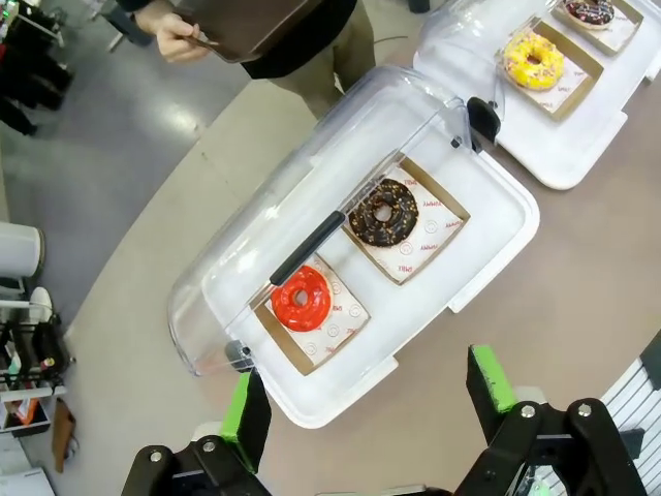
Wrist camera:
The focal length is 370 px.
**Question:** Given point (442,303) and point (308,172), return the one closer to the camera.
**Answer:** point (308,172)

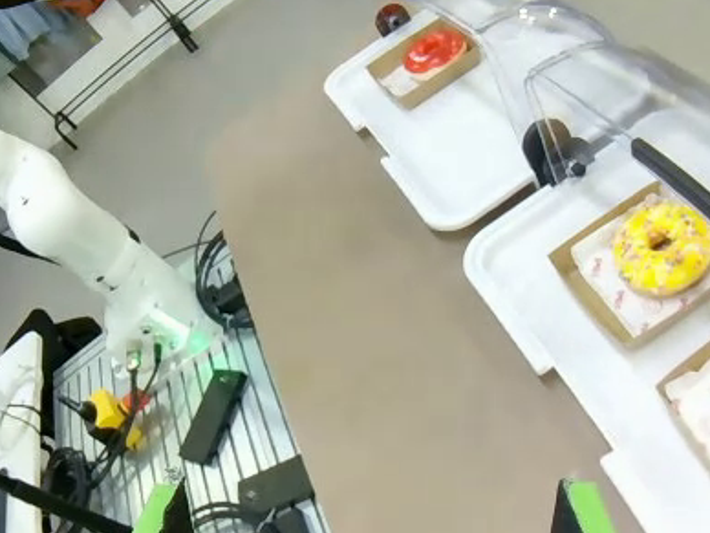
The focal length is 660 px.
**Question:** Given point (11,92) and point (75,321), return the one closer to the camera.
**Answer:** point (75,321)

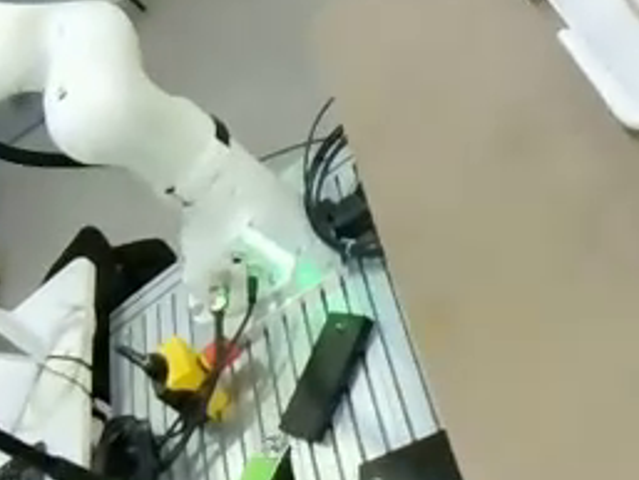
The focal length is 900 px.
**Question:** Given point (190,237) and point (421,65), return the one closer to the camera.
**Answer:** point (421,65)

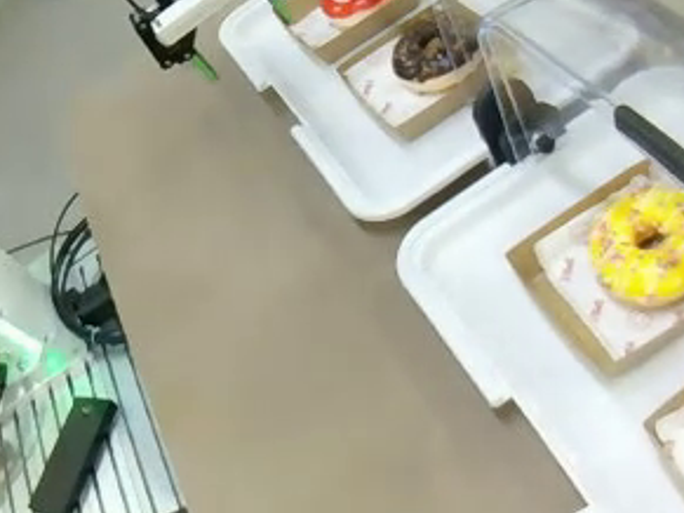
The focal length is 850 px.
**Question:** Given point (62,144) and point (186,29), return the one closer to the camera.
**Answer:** point (186,29)

